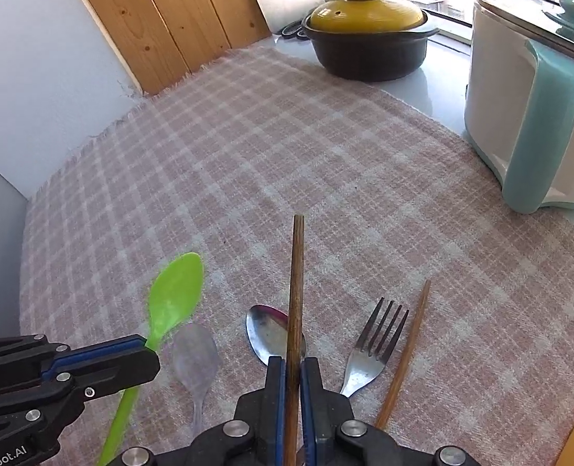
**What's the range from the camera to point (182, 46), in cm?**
50

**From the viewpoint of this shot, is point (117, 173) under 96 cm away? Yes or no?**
Yes.

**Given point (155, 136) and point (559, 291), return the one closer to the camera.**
point (559, 291)

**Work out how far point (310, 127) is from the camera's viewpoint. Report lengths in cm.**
34

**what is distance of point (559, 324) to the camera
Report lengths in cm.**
16

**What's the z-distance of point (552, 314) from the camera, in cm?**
17

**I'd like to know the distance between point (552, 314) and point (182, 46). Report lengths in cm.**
64

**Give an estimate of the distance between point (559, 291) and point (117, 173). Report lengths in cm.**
51

